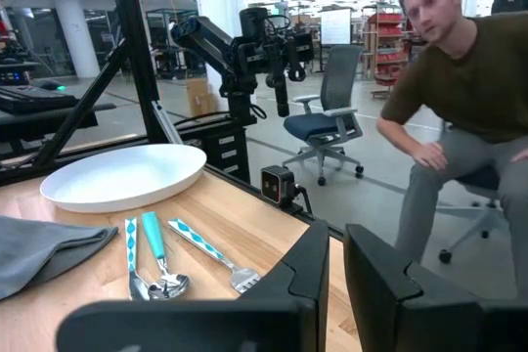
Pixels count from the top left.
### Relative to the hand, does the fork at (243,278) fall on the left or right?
left

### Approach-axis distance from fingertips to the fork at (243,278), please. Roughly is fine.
about 0.18 metres

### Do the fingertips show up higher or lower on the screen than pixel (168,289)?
higher

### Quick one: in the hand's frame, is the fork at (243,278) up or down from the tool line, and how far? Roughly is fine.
down: 0.15 metres

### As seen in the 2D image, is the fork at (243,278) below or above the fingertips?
below

